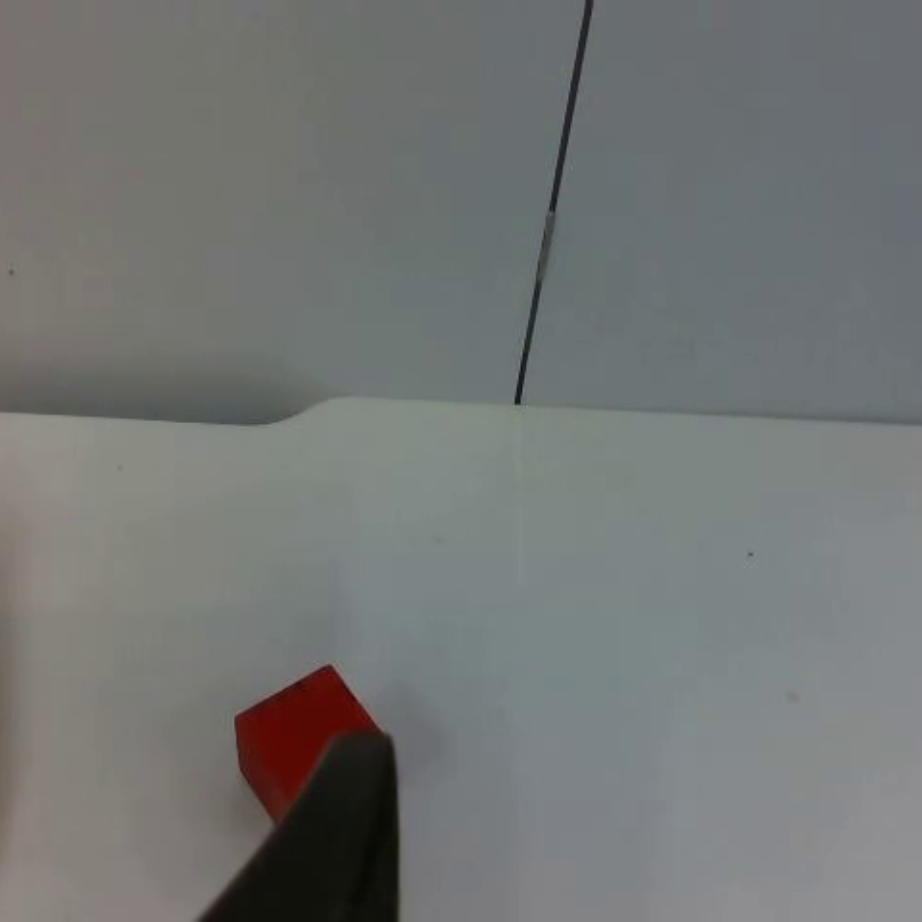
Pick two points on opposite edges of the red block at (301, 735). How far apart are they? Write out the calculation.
Actual size ≈ 6.1 cm
Edge pixels: (246, 776), (352, 698)
Apparent size = √((352 - 246)² + (776 - 698)²) = 132 px
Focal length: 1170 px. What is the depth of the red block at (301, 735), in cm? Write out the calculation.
Depth = focal length × actual size / apparent size = 1170 × 6.1 / 132 = 54.1 cm
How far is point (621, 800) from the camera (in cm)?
55.5
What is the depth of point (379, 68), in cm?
55.9
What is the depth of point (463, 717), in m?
0.579
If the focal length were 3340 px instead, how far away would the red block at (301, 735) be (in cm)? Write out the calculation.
Depth = focal length × actual size / apparent size = 3340 × 6.1 / 132 = 154.3 cm
